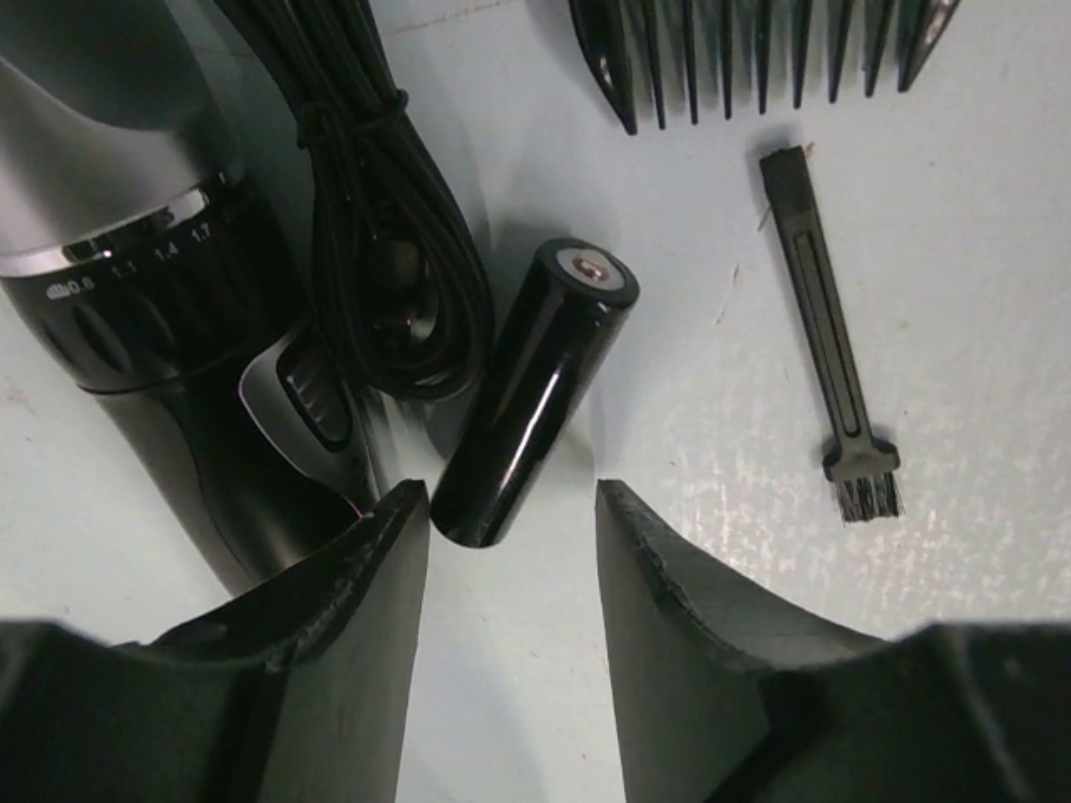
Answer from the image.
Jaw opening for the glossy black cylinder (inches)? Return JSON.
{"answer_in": 0.6}

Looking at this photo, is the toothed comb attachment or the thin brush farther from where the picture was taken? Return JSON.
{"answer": "thin brush"}

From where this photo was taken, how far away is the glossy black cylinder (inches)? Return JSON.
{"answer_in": 4.8}

